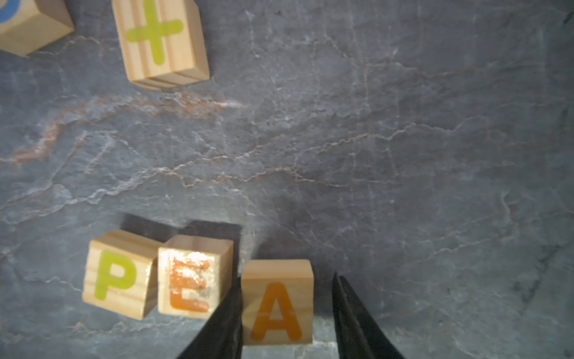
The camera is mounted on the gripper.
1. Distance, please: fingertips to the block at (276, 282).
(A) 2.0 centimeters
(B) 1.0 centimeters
(A) 2.0 centimeters
